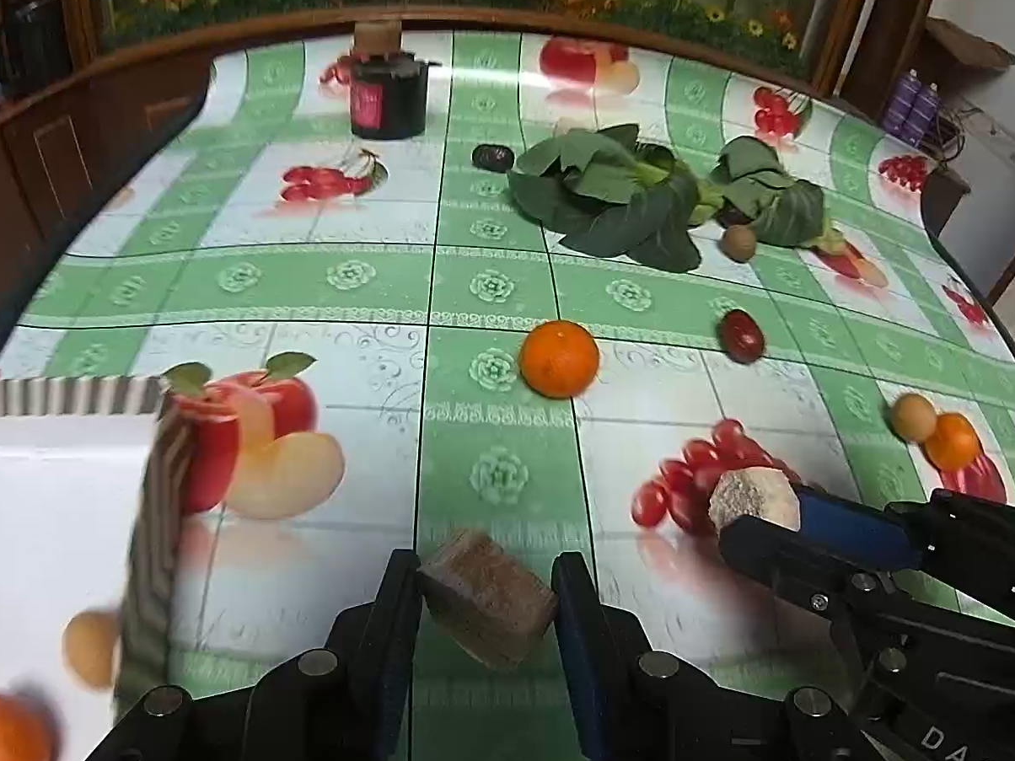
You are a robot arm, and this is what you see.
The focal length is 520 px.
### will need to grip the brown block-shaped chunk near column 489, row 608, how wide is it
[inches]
1.2 in

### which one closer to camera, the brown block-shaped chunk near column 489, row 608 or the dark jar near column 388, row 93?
the brown block-shaped chunk

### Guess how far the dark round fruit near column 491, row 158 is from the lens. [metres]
0.298 m

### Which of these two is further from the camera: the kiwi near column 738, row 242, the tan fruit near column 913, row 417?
the kiwi

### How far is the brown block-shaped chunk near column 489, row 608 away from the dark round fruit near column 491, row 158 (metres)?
0.291 m

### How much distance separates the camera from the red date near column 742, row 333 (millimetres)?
218 mm

